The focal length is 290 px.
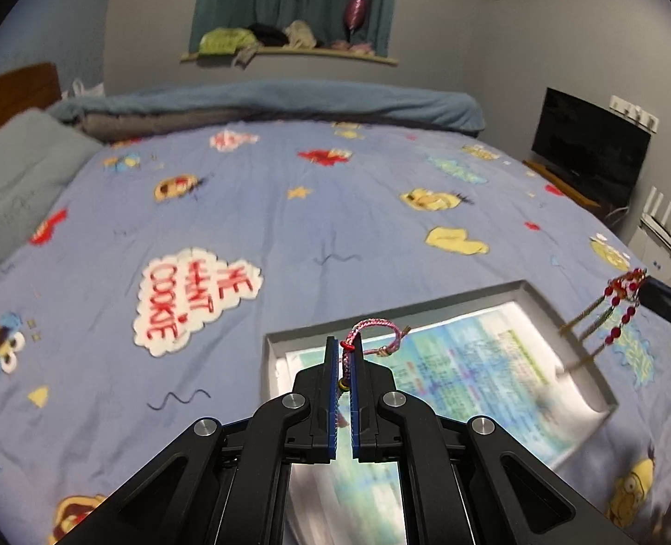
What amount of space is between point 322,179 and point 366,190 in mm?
90

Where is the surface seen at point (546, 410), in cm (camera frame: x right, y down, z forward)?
(19.9, 13.2, 19.1)

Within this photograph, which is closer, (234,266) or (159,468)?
(159,468)

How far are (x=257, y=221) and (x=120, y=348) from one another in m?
0.258

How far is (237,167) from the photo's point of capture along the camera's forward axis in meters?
0.555

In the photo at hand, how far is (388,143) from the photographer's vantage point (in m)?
0.776

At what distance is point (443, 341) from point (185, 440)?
248 mm

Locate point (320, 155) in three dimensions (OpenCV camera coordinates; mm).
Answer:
(-38, -280, 642)

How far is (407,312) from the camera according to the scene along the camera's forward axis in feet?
0.833

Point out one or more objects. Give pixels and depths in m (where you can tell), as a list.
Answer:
- TV [590,149]
- folded blue blanket [275,103]: 0.859 m
- blue cartoon-print sheet [297,227]: 0.397 m
- bead ornament [626,319]
- grey metal tray [541,316]: 0.260 m
- pink braided cord bracelet [375,332]

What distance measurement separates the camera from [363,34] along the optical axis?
71.44 inches

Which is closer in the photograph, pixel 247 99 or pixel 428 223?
pixel 428 223

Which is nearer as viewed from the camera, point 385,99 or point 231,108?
point 231,108

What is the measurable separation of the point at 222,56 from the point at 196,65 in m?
0.193

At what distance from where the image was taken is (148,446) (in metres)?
0.158

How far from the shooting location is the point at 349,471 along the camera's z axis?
16.8 centimetres

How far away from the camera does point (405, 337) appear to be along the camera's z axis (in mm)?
262

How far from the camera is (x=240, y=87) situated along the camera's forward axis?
2.674 ft
